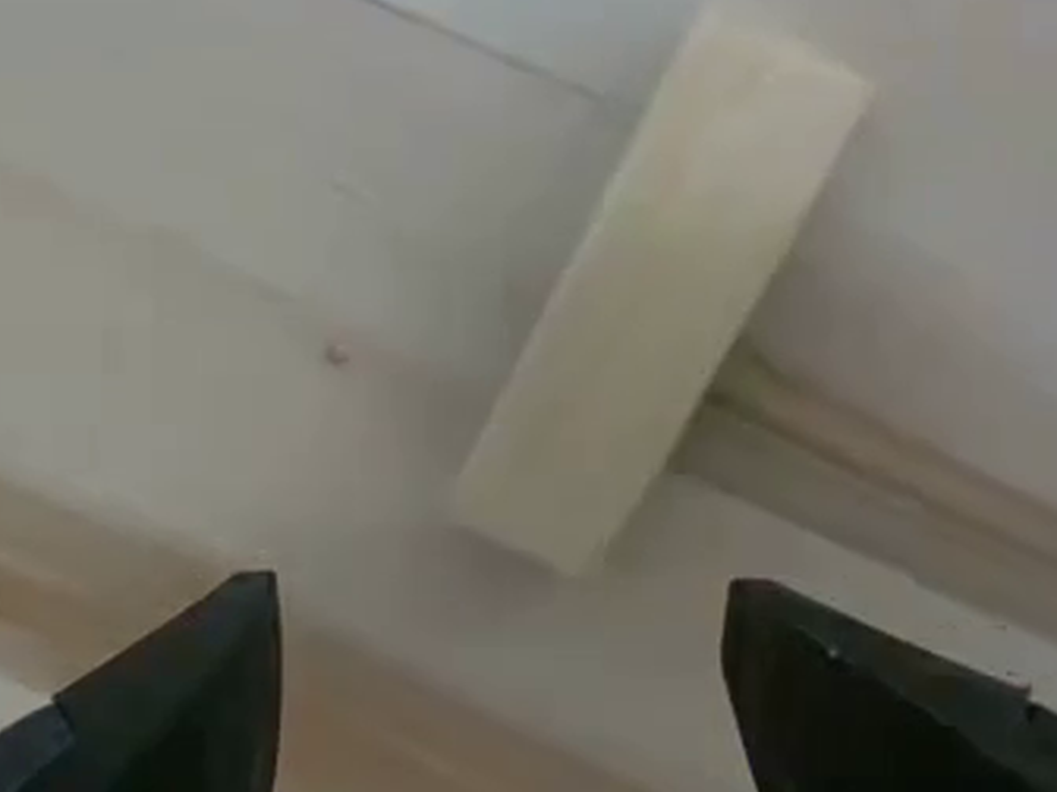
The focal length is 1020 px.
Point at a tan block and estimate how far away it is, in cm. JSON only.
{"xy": [662, 281], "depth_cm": 15.0}
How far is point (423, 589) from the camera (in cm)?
17.4
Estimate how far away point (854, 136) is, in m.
0.140
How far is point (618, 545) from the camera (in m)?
0.166
